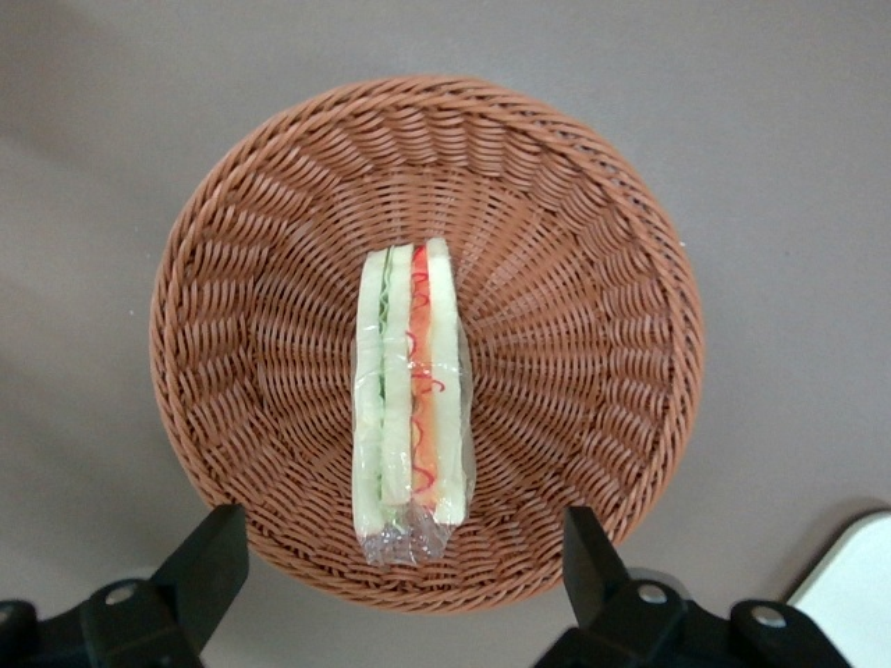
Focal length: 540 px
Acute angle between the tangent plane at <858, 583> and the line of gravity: 88°
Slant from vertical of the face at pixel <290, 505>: 32°
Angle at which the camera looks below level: 78°
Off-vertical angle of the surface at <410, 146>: 25°
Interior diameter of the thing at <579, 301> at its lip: 10.7 inches
